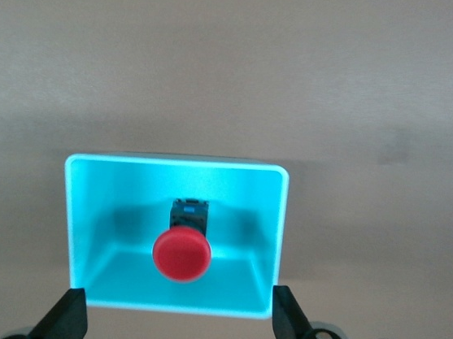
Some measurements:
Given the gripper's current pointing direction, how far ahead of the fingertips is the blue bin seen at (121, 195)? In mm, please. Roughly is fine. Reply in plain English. That'd be 124 mm.
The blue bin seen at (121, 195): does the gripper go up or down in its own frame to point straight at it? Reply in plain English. It's up.
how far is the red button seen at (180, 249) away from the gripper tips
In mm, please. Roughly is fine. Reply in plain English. Close to 42 mm.
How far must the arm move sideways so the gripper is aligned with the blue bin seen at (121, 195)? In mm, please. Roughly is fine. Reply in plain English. 62 mm to the left, roughly.
